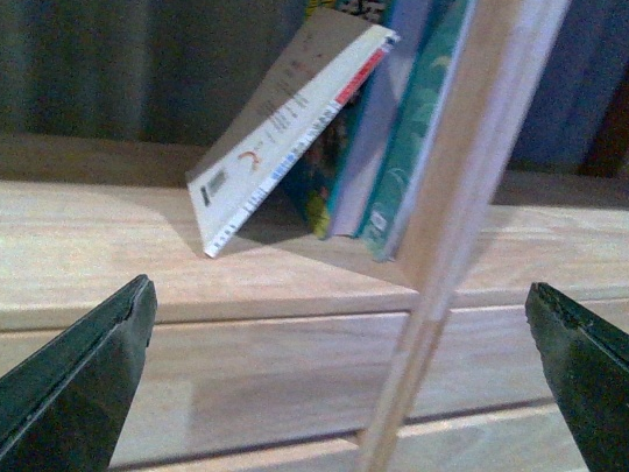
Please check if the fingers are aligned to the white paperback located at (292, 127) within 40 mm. no
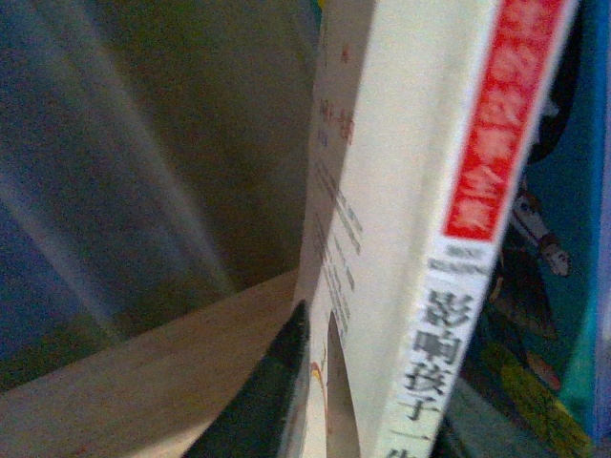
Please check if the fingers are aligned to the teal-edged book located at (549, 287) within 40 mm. no
